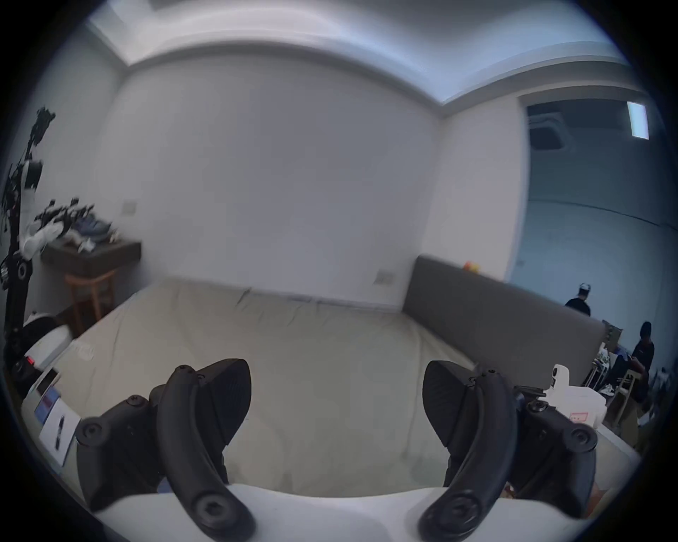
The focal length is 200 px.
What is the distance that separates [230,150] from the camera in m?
1.076

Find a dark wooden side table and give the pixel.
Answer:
(91,257)

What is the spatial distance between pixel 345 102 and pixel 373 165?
22.73 inches

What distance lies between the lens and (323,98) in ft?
3.731

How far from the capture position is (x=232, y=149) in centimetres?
108.0

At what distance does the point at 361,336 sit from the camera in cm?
115.2

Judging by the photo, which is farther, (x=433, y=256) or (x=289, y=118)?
(x=433, y=256)

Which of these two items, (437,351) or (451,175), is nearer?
(437,351)

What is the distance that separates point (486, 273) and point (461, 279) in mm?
164

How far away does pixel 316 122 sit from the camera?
1.186 metres

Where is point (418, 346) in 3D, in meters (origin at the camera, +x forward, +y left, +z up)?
(1.138, -0.496, -0.467)

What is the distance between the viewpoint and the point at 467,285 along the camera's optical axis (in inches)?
42.12

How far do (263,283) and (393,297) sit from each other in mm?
1089

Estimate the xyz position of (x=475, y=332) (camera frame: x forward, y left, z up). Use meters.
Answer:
(0.942, -0.775, -0.349)

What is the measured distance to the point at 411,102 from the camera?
4.283 feet

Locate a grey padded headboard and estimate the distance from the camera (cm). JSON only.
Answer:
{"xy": [495, 311], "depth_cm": 84.3}

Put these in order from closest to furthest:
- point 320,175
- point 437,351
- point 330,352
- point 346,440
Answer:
point 346,440, point 330,352, point 437,351, point 320,175

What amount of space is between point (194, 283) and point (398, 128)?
201.7 centimetres

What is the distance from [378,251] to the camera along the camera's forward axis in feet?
5.198
